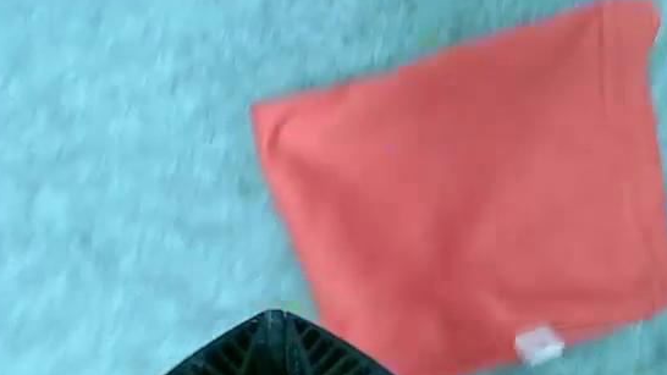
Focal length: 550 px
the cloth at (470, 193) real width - 6.9 inches
